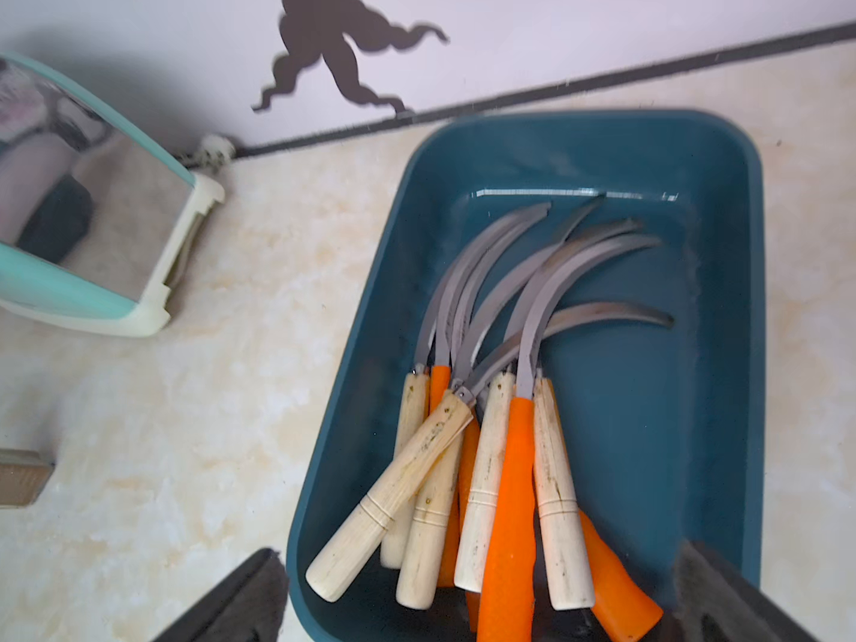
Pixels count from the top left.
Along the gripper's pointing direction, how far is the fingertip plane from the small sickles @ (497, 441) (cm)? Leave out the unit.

15.0

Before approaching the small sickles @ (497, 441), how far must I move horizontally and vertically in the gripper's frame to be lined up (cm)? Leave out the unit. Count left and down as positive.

(-0.9, 8.7)

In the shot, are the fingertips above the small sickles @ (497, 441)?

no

